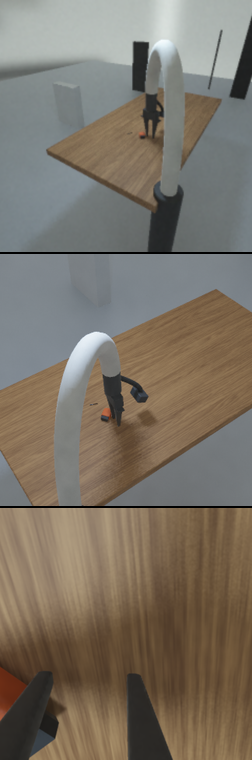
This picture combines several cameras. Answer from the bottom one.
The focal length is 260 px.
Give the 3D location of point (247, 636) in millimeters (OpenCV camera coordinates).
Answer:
(46, 1, 100)

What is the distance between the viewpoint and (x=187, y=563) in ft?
0.278

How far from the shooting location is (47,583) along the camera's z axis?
0.086 meters

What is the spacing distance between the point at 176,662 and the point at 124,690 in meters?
0.025

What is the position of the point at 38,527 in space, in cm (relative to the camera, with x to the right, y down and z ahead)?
(-2.7, -3.2, 7.8)

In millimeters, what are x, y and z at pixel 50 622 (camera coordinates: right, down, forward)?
(-27, -4, 93)

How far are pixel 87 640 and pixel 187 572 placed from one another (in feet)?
0.142

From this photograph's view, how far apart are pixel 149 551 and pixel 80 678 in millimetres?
56

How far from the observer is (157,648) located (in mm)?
101

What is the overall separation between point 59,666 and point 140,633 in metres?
0.034

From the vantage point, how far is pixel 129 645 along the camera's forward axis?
99 mm

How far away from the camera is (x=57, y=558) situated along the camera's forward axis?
8.2 cm

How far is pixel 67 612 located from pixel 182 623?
1.63 inches

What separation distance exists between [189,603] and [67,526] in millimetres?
48

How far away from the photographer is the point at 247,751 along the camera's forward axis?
0.132m

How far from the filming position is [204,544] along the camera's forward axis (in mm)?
82

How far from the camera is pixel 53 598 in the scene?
89mm

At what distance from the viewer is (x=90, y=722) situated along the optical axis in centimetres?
11.8
